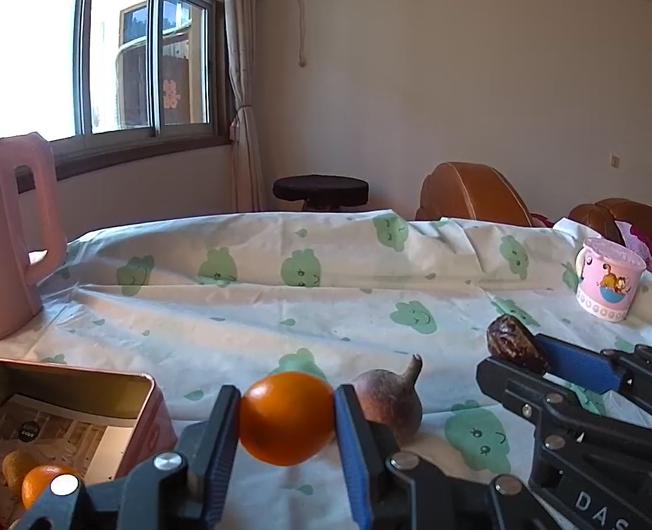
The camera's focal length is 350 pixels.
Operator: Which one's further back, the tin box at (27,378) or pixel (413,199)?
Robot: pixel (413,199)
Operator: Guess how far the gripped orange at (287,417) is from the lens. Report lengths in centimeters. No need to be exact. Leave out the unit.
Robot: 10
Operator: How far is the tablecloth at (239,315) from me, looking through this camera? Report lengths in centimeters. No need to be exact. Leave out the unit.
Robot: 31
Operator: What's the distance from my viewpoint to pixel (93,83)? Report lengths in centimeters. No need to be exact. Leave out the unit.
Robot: 112
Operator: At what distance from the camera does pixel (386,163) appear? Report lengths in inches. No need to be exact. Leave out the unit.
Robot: 94
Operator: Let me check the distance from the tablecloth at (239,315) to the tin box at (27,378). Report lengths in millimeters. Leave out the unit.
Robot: 194
